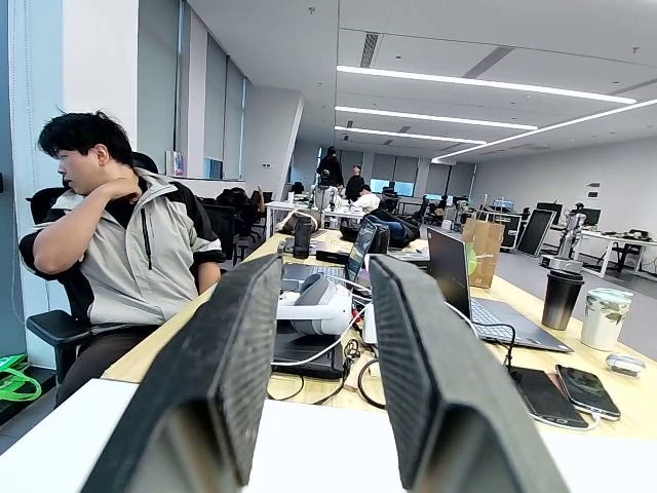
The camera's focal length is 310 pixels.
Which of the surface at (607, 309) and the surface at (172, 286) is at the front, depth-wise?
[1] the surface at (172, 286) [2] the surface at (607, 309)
2
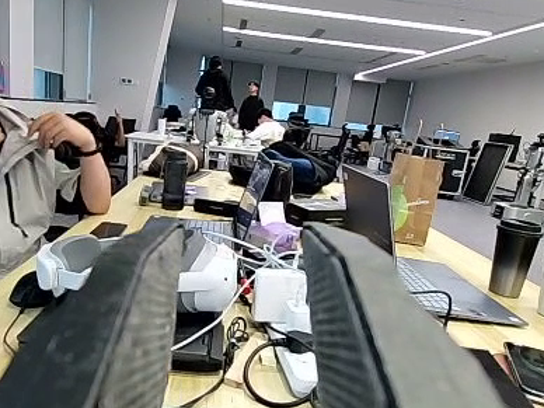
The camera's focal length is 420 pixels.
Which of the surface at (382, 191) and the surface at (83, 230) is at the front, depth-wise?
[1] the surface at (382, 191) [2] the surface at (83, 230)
1
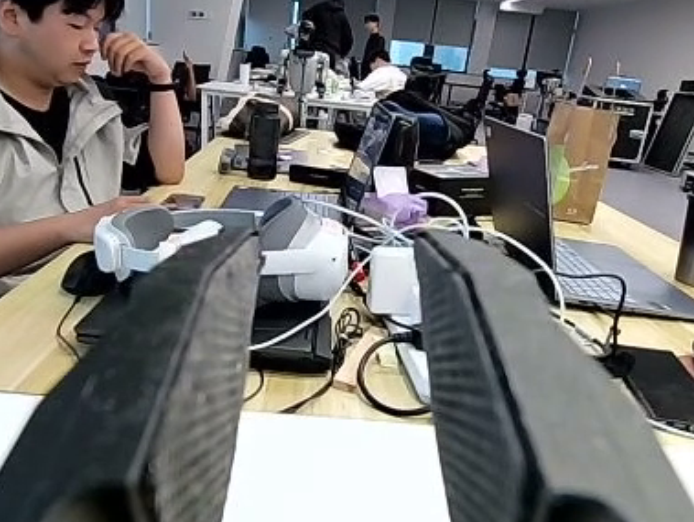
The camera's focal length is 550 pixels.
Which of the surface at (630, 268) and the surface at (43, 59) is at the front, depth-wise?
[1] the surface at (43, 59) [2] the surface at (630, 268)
1
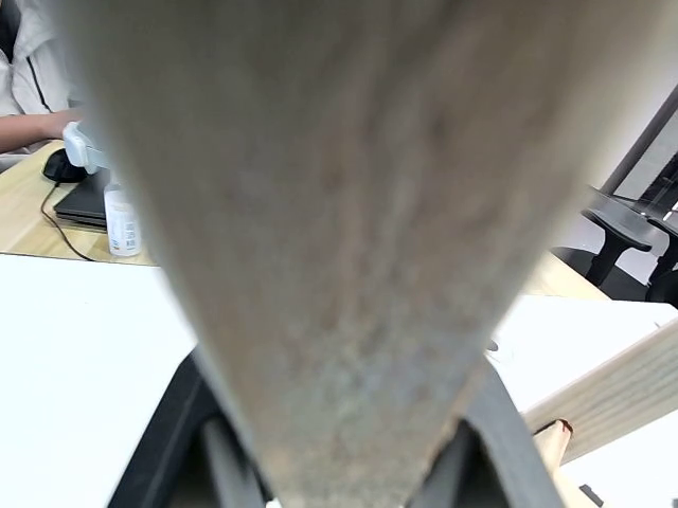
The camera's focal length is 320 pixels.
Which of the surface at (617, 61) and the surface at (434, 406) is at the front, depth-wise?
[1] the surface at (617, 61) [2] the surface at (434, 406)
1
